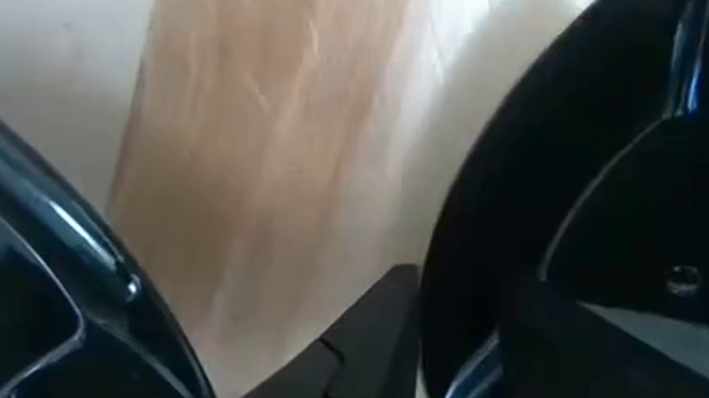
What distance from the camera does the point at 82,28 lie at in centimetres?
9.6

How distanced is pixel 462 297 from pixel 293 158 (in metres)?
0.04

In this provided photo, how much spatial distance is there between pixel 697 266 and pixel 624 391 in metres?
0.05

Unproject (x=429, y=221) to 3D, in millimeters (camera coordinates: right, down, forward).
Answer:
(14, 4, 106)

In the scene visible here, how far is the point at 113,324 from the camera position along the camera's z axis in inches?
3.35

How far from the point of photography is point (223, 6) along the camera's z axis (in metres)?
0.10

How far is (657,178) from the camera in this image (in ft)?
0.30

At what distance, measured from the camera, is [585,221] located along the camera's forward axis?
0.307ft

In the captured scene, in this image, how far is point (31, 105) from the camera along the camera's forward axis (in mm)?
98

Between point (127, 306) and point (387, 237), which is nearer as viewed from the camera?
point (127, 306)

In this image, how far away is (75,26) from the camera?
96 mm

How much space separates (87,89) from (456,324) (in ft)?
0.23

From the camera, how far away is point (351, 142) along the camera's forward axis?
102 millimetres

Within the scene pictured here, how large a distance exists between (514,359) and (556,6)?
0.06m

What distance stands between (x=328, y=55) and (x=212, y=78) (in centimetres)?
1.9

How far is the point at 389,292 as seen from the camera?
91 mm

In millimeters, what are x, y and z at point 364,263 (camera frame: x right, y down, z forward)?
(2, 12, 107)

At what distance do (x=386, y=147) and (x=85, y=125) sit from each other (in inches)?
1.95

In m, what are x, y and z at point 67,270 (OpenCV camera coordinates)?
(-0.039, 0.010, 0.084)
